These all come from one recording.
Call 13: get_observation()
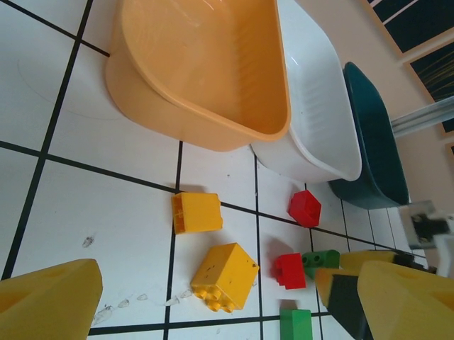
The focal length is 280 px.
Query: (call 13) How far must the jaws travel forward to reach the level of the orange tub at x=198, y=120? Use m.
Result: 0.126 m
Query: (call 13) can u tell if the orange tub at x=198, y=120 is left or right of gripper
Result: left
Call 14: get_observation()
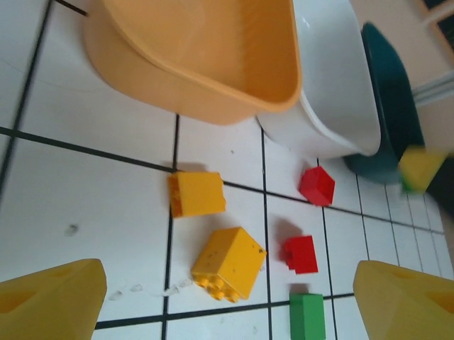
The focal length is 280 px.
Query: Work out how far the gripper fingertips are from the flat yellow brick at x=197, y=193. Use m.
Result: 0.112 m
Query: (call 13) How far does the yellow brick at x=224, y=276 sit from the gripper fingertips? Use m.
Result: 0.118 m
